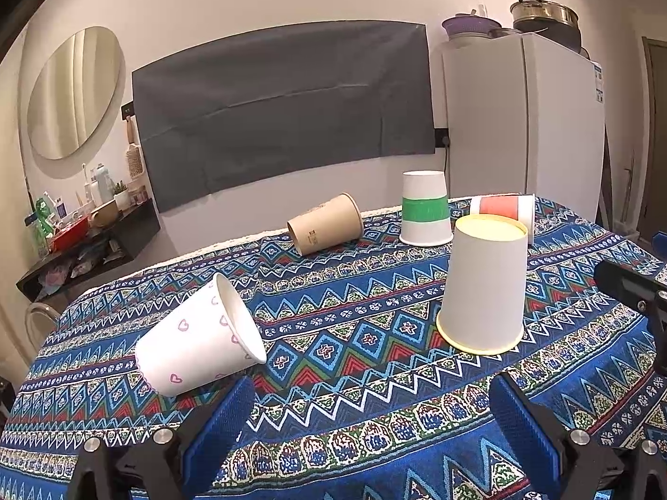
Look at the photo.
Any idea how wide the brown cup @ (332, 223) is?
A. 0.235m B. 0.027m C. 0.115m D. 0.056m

D

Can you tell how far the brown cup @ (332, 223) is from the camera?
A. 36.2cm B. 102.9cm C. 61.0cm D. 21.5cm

A

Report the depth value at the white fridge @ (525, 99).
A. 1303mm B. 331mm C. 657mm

C

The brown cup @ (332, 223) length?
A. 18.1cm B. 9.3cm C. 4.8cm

B

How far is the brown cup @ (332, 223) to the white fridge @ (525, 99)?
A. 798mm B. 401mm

A

